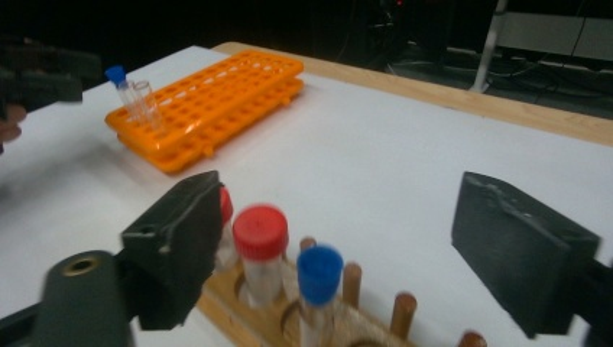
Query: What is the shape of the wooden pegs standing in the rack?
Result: Cylindrical with rounded tops
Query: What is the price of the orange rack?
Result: The price of the orange rack cannot be determined from the photo.
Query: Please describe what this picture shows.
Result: The picture shows a gripper's dark jaws above a wooden rack holding tubes with red and blue caps, with an orange rack holding more tubes farther back on a white table.
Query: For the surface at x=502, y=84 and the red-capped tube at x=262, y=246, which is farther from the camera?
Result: The surface at x=502, y=84
